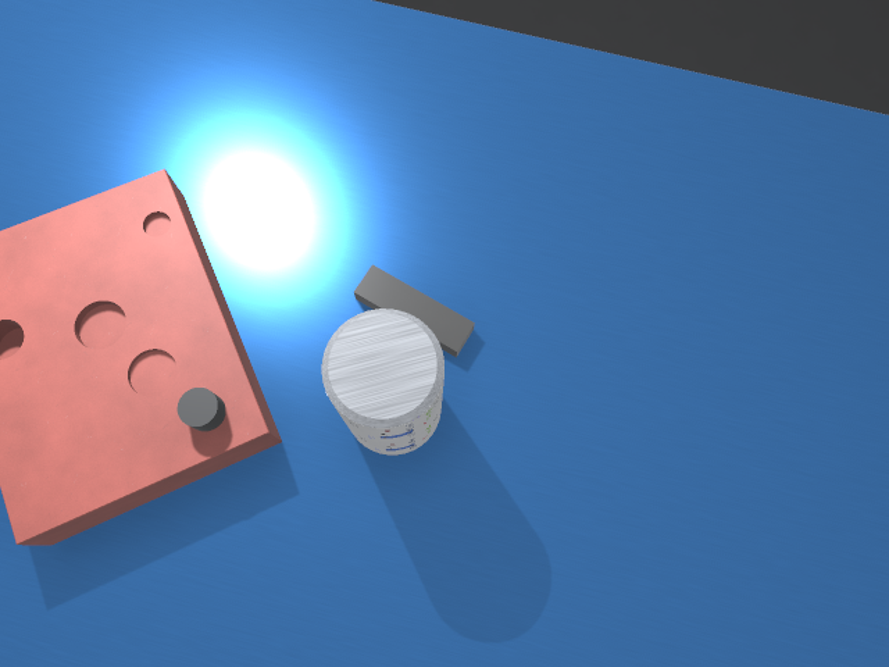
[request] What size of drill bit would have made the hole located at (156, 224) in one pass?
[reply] 19 millimeters.
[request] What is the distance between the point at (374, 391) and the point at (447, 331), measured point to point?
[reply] 132 millimeters.
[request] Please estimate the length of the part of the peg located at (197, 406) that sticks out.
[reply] 18 millimeters.
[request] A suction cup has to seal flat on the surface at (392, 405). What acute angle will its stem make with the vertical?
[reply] 0°.
